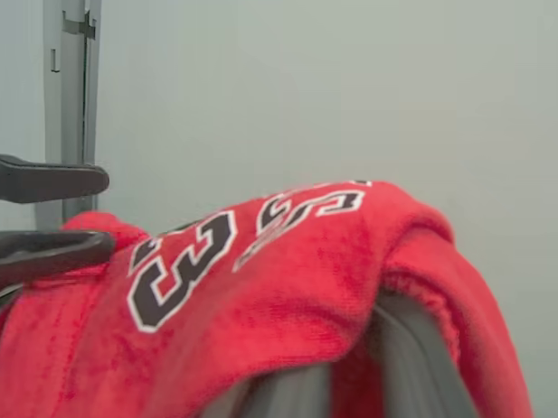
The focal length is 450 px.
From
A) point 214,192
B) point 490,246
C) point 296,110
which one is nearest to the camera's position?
point 490,246

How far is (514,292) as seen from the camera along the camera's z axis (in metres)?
0.61

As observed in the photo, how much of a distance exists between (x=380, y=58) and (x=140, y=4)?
1.413 ft

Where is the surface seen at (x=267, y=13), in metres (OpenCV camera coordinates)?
(-0.016, -0.293, 0.682)

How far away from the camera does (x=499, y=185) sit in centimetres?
58.3

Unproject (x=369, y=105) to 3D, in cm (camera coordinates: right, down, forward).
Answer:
(13.2, -15.3, 64.5)

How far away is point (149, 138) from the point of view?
87.2 cm

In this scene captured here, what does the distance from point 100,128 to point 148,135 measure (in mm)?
122

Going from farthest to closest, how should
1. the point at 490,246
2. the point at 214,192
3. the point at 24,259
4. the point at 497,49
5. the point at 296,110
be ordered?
1. the point at 214,192
2. the point at 296,110
3. the point at 490,246
4. the point at 497,49
5. the point at 24,259

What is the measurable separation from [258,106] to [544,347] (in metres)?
0.58

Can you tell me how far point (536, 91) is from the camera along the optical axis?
20.83 inches

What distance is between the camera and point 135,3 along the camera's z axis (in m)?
0.80

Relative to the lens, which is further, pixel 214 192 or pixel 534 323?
pixel 214 192

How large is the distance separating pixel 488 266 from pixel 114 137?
2.382 feet

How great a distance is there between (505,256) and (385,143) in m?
0.24

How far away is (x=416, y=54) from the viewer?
1.940 ft

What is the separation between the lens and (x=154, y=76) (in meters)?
0.82

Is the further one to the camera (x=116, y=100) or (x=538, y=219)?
(x=116, y=100)

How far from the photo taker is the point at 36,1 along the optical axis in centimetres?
70.1

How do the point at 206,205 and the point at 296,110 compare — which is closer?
the point at 296,110

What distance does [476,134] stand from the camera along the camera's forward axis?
1.905 feet

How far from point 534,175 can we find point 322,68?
13.35 inches

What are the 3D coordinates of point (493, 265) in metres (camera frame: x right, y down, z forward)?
(0.314, 0.083, 0.613)
